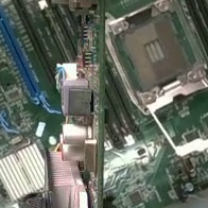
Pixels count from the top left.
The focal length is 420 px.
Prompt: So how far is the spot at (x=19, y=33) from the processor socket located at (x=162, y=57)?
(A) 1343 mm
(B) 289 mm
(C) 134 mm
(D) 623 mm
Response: (C)

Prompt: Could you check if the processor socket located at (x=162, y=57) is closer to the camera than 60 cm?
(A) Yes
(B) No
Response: (A)

